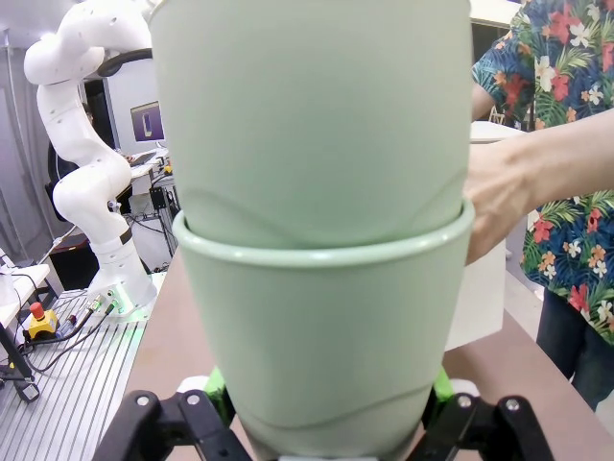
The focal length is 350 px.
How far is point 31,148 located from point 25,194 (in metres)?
0.66

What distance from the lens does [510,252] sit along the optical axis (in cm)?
228.2

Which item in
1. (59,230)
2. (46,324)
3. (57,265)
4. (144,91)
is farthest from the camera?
(59,230)

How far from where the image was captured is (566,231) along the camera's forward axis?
1.710 ft

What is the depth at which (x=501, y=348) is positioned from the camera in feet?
1.39

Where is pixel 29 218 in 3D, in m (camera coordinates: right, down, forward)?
(-3.418, -0.305, 3.250)

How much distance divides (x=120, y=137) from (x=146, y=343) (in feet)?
11.75

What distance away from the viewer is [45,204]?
3.62 m

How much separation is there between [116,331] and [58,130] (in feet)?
1.72

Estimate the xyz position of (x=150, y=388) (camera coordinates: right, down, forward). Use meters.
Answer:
(-0.228, 0.211, 0.435)

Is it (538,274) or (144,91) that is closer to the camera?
(538,274)

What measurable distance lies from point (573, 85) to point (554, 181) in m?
0.35

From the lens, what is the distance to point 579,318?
566 mm

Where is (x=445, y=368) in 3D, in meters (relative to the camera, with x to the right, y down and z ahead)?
(0.186, 0.168, 0.415)

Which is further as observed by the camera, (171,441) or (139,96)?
(139,96)

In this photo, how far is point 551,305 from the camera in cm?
64.5

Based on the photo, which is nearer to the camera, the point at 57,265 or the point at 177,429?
the point at 177,429

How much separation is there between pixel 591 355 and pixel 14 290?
1.52 metres

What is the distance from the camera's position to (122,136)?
10.874 feet

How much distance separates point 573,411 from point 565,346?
423 millimetres

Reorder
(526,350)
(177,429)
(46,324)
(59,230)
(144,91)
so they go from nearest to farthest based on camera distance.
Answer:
(177,429)
(526,350)
(46,324)
(144,91)
(59,230)

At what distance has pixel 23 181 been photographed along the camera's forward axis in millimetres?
3174

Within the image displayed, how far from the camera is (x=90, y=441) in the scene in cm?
48.0
